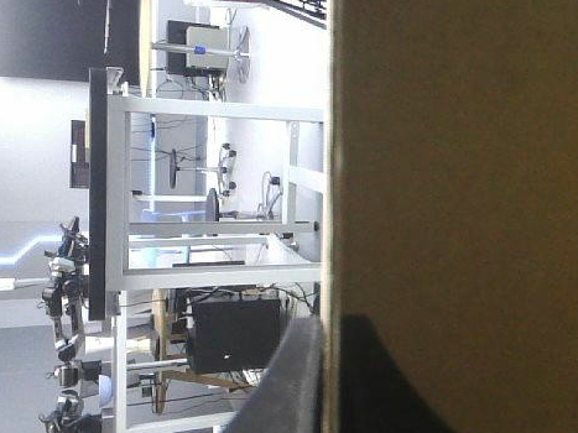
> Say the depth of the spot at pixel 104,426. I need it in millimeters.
2702 millimeters
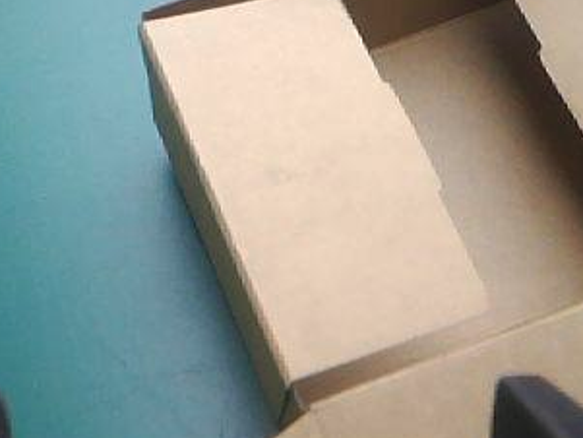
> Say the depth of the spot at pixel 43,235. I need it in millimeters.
523 millimeters
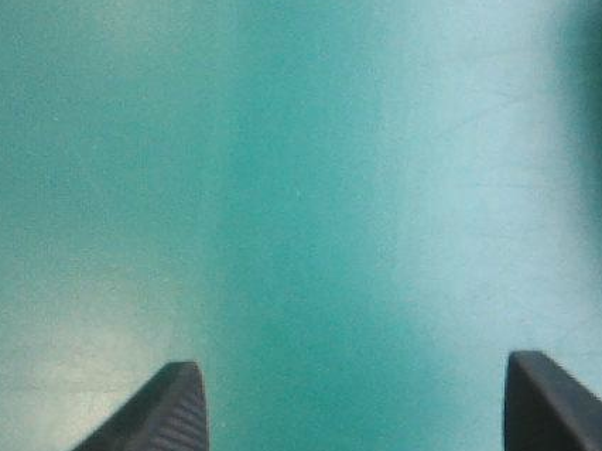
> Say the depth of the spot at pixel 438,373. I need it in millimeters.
270 millimeters
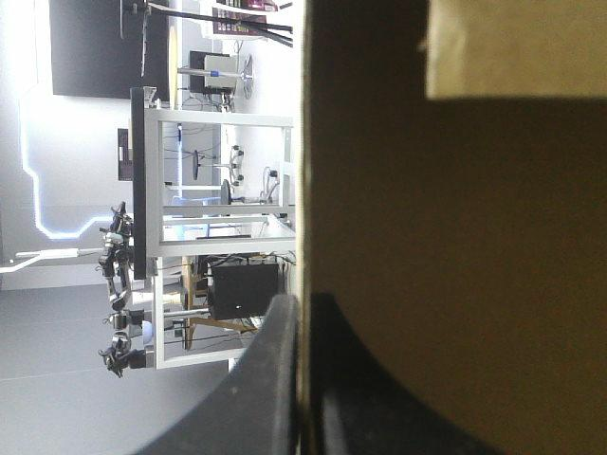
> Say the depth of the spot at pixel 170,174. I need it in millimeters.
5037 millimeters
